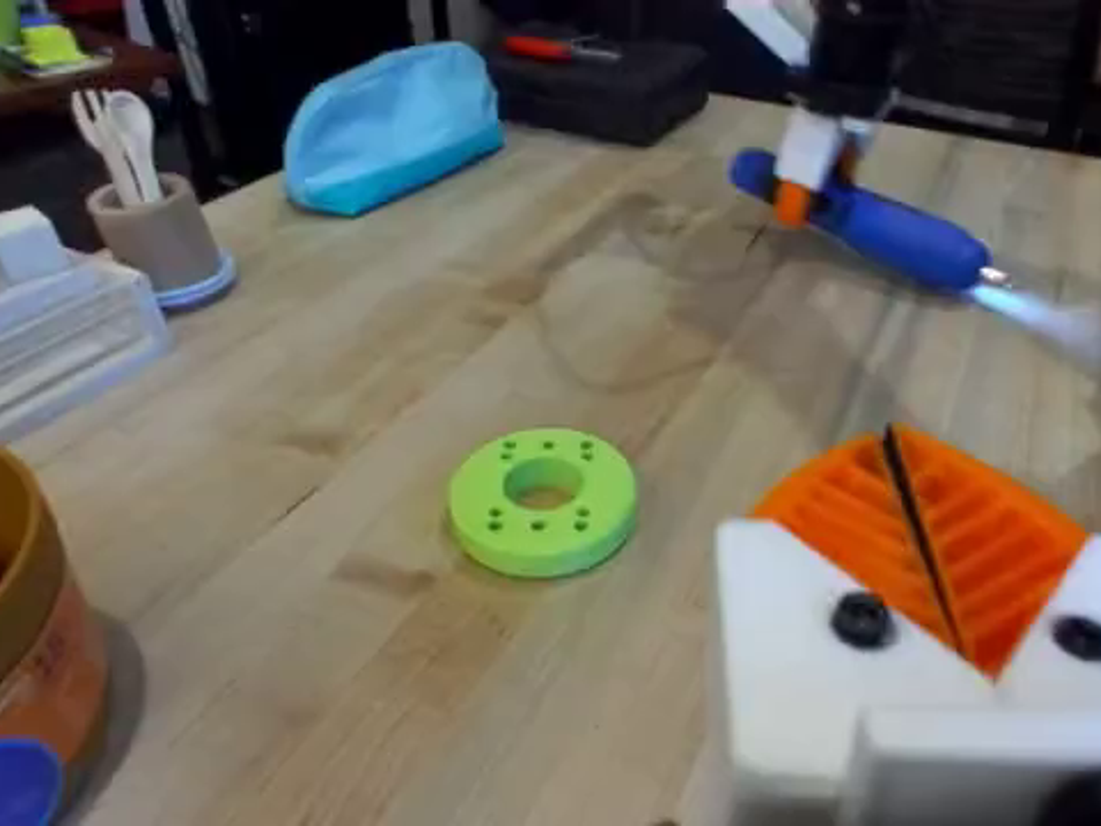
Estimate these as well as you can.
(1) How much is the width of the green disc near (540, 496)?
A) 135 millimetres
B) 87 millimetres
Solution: B)
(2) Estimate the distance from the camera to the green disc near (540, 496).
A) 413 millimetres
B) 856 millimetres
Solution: A)
